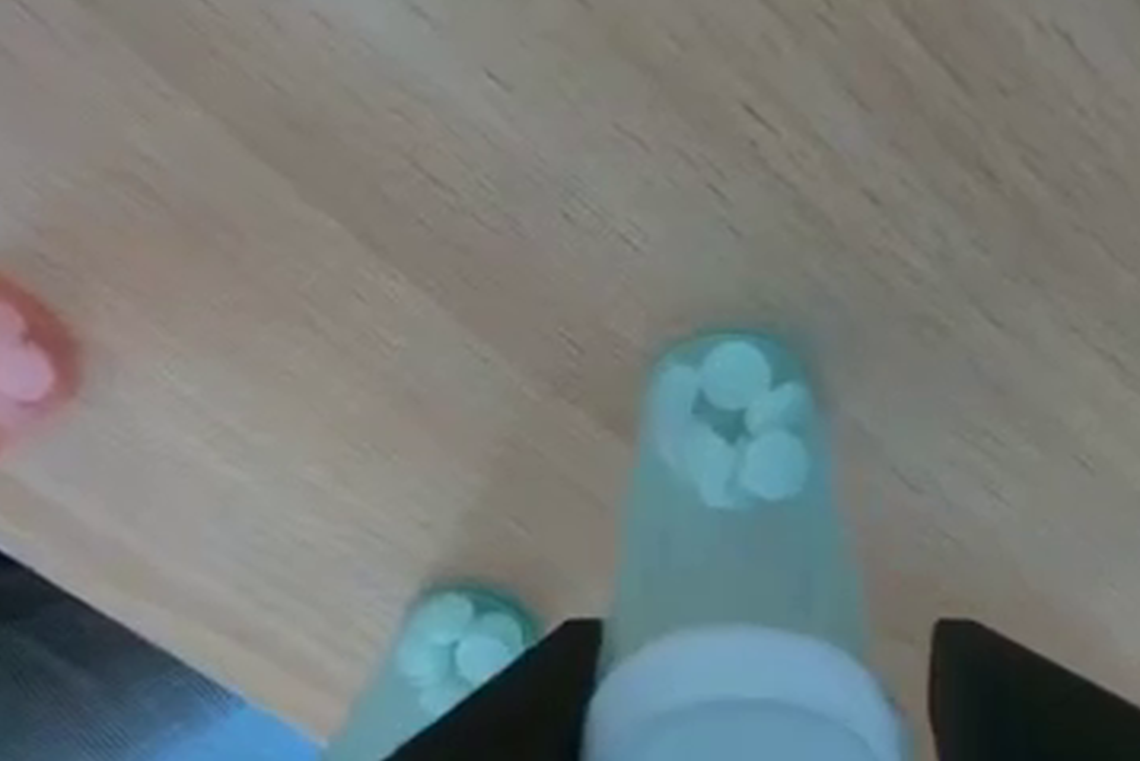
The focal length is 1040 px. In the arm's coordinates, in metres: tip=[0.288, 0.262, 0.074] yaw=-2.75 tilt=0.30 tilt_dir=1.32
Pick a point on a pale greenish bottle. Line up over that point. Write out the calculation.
Pale greenish bottle: at (733, 590)
Spot straight below the gripper: (791, 653)
Offset right in the image ≈ -0.004 m
Offset up in the image ≈ 0.020 m
Image right, in the arm's axes = (cos(yaw), sin(yaw)) = (cos(-2.75), sin(-2.75)) = (-0.924, -0.382)
Image up, in the arm's axes = (-sin(yaw), cos(yaw)) = (0.382, -0.924)
Move = offset right · image right + offset up · image up = -0.004 · (-0.924, -0.382) + 0.020 · (0.382, -0.924) = (0.011, -0.017) m
Goal = tip + move = (0.288, 0.262) + (0.011, -0.017) = (0.299, 0.245) m
Length of the move = √(0.011² + (-0.017)²) = 0.02025 m
Lined up to begin with (within 0.02 m)? 0.02025 ≥ 0.02, so no
